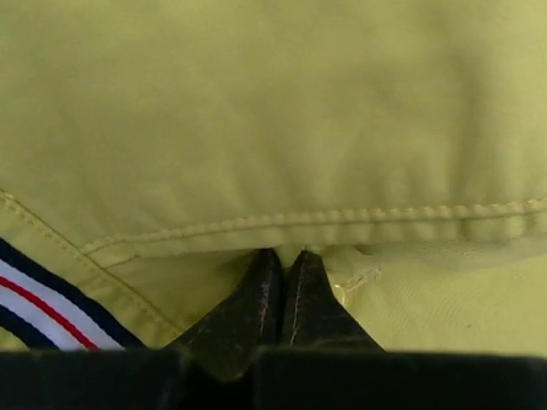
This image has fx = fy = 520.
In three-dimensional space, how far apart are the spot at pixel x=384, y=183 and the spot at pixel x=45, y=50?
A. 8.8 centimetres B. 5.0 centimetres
A
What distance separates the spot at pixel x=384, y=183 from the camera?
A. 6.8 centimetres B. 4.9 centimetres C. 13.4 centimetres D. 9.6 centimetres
C
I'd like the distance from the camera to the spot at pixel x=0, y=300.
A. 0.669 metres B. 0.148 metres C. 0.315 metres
B
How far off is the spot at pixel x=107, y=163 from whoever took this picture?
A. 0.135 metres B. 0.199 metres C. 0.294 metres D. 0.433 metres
A
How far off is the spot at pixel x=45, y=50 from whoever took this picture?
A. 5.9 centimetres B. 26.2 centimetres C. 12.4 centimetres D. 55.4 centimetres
C
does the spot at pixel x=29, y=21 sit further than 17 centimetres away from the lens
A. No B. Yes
A
